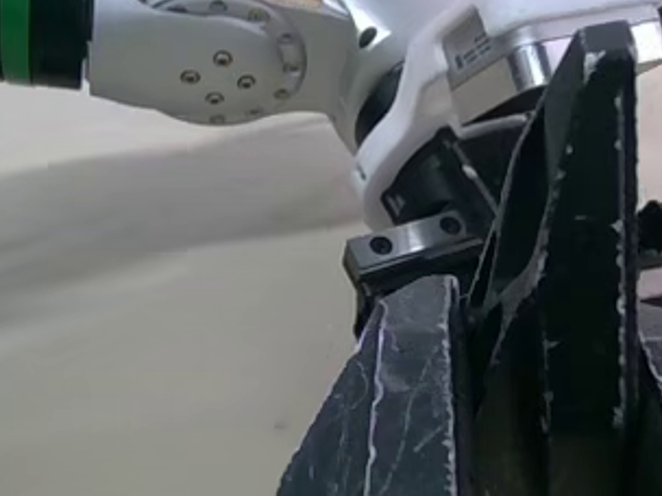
### Which one is more in the foreground, the surface at (170, 429) or the surface at (401, 373)?
The surface at (401, 373) is closest.

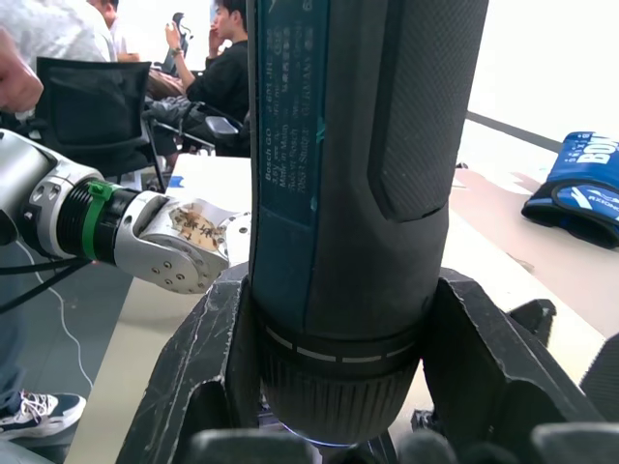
### Which one is more in the foreground, the surface at (365, 224) or the surface at (119, 191)?
The surface at (365, 224) is closest.

